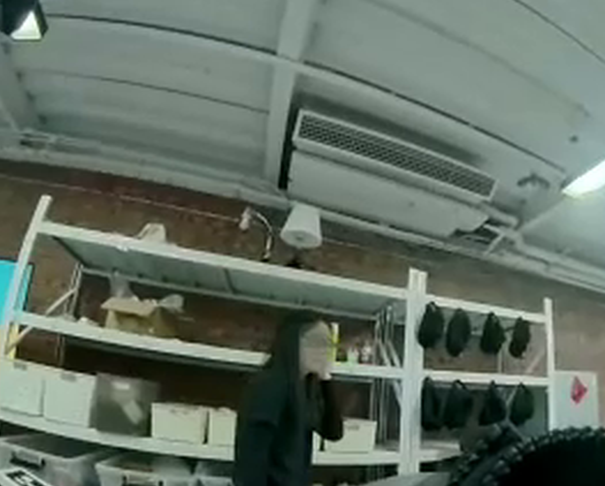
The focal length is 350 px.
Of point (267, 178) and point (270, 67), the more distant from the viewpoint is point (267, 178).
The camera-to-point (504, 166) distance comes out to 2.19 m.
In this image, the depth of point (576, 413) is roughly 1.59 m.
